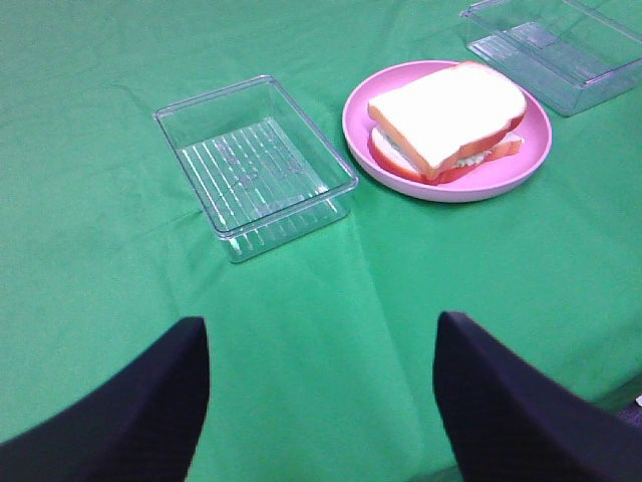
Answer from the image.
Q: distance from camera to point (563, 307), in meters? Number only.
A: 0.402
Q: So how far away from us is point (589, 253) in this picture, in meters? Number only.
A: 0.437
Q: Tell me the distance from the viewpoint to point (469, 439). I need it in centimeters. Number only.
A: 9.9
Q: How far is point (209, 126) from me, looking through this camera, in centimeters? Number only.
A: 54.1
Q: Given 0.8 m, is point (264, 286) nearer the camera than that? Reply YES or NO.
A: YES.
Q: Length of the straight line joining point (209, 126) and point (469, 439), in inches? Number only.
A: 19.3
